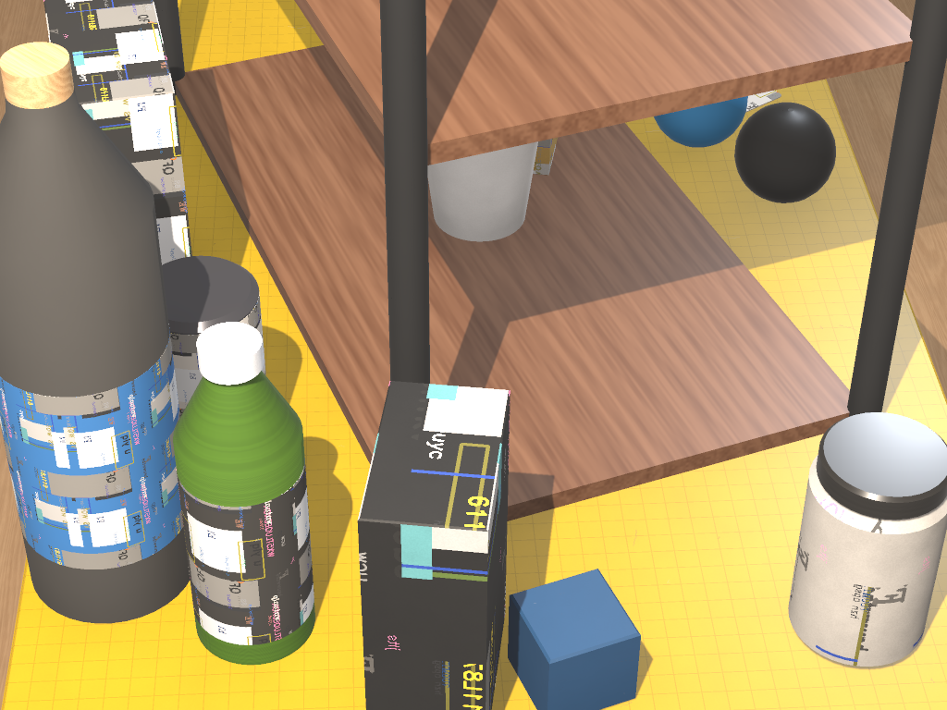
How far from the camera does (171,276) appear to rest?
1.042m

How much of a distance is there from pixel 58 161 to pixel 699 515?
0.416m

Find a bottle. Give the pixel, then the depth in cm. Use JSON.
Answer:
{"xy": [244, 504], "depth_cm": 92.2}

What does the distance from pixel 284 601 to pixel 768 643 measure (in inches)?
9.83

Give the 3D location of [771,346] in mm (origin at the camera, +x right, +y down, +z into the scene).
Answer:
(179, -5, 1175)

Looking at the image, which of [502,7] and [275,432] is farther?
[502,7]

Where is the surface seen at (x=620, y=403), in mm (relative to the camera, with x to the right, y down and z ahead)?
(85, 28, 1134)

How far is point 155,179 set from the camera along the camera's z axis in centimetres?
106.1

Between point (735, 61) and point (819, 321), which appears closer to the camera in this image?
point (735, 61)

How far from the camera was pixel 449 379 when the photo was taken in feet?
3.771

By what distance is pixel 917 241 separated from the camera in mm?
2441

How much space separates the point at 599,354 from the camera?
1168 mm

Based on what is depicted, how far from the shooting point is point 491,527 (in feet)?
2.847

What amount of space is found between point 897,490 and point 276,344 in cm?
42.5

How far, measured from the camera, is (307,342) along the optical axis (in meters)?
1.190

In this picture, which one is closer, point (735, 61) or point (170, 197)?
point (735, 61)

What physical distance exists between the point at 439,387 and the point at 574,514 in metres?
0.187

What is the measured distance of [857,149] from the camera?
2.601 m
